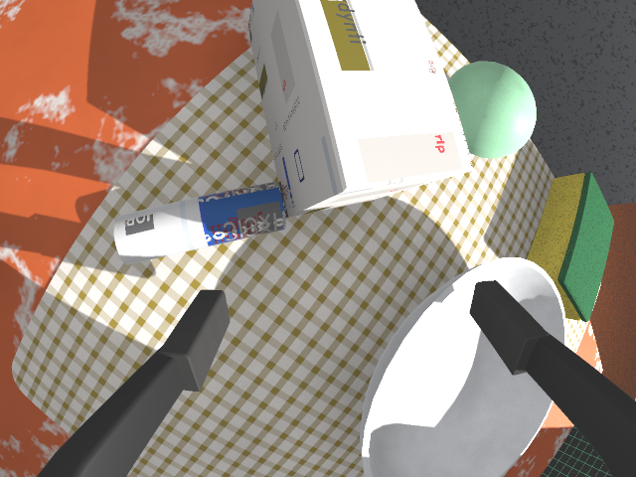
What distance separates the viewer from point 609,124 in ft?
1.08

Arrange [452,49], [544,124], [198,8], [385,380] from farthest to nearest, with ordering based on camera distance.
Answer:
[544,124], [452,49], [198,8], [385,380]

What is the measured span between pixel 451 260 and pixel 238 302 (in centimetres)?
12.0

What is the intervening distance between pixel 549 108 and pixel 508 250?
0.44 meters

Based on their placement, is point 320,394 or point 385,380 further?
point 320,394

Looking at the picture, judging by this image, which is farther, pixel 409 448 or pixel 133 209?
pixel 409 448

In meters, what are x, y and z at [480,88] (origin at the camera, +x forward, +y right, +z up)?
(0.125, 0.079, 0.073)

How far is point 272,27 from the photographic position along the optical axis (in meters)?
0.10

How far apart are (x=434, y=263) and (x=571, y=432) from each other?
0.58 meters

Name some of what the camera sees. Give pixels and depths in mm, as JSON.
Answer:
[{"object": "box", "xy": [353, 100], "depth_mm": 72}, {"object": "bowl", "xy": [457, 384], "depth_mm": 166}, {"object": "ball", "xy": [493, 108], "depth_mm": 124}, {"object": "sponge", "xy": [574, 241], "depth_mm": 155}, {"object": "battery", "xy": [199, 223], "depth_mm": 112}]

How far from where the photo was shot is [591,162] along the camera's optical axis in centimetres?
41.0

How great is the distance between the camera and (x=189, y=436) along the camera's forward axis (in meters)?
0.13

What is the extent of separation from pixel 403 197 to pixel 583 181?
6.11 inches

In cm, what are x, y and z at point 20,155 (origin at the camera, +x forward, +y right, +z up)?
(10.4, -15.6, 4.3)

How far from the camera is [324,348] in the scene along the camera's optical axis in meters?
0.15

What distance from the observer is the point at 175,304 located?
128 mm

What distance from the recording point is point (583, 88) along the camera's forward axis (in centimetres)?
33.2

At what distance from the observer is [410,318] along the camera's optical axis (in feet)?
0.39
